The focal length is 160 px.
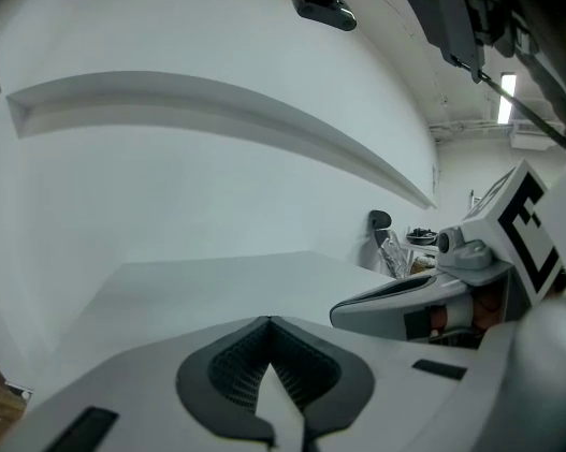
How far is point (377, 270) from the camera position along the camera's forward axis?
5.388 ft

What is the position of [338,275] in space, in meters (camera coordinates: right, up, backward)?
(0.221, -0.191, -0.607)

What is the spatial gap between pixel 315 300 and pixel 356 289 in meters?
0.17

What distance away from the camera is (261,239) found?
820 millimetres

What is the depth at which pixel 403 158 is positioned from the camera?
1.50 meters

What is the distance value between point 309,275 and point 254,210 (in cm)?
40.4

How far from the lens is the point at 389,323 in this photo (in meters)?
0.09

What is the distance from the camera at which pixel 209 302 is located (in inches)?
13.98

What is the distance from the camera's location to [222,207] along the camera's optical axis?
2.282 feet

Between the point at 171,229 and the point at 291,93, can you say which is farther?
the point at 291,93

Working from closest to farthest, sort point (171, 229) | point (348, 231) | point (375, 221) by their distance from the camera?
point (171, 229), point (348, 231), point (375, 221)

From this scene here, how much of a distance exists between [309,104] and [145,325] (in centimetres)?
104.9

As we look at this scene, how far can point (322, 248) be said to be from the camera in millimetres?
1083

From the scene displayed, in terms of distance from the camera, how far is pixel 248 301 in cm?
38.4

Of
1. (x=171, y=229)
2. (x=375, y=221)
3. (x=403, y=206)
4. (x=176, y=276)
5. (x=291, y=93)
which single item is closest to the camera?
(x=176, y=276)

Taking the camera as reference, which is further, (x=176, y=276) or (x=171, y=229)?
(x=171, y=229)

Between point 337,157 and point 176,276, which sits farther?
point 337,157

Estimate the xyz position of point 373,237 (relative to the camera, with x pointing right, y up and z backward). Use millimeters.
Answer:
(876, -106, -1482)

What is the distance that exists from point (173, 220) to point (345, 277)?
72.5 centimetres

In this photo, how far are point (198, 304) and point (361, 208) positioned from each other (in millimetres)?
1336

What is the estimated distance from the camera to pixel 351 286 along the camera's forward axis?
20.34 inches

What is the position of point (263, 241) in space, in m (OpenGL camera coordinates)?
(-0.099, -0.077, -0.827)

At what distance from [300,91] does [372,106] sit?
0.81 metres
